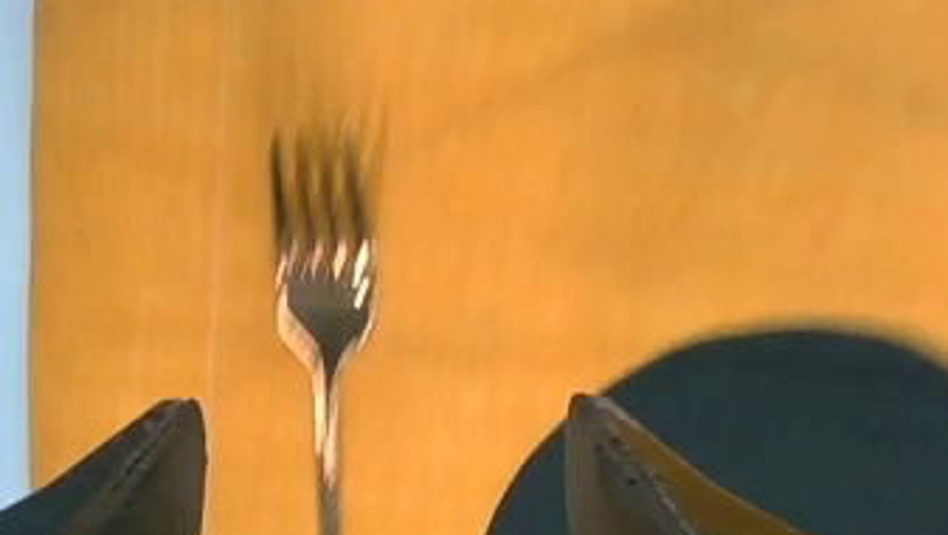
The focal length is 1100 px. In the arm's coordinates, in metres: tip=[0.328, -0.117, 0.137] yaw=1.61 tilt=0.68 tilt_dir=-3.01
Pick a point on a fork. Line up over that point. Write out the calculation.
Fork: pixel (324, 282)
Where the gripper would land: (426, 270)
Offset right in the picture ≈ -0.025 m
Offset up in the picture ≈ -0.003 m
Picture right, in the arm's axes = (cos(yaw), sin(yaw)) = (cos(1.61), sin(1.61)) = (-0.039, 0.999)
Picture up, in the arm's axes = (-sin(yaw), cos(yaw)) = (-0.999, -0.039)
Move = offset right × picture right + offset up × picture up = -0.025 × (-0.039, 0.999) + (-0.003) × (-0.999, -0.039) = (0.004, -0.025) m
Goal = tip + move = (0.328, -0.117) + (0.004, -0.025) = (0.332, -0.142) m
Distance to move = √(0.004² + (-0.025)²) = 0.025 m
Lined up before the move (within 0.02 m)? 0.025 ≥ 0.02, so no
